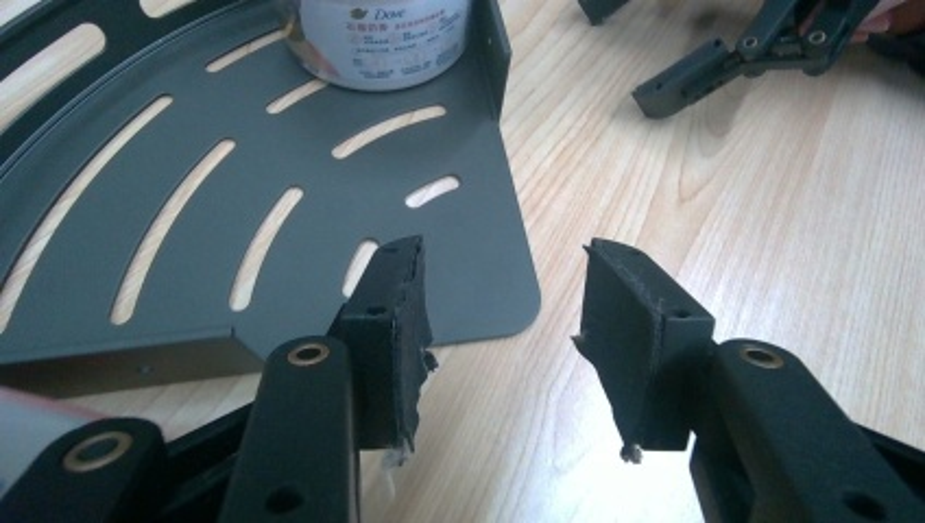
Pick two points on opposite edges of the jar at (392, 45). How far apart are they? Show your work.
True span ≈ 7.9 cm
Opposite edges: (291, 45), (465, 45)
Apparent span = 465 - 291 = 174 px
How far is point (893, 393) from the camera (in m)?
0.176
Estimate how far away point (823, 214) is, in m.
0.210
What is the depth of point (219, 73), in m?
0.220
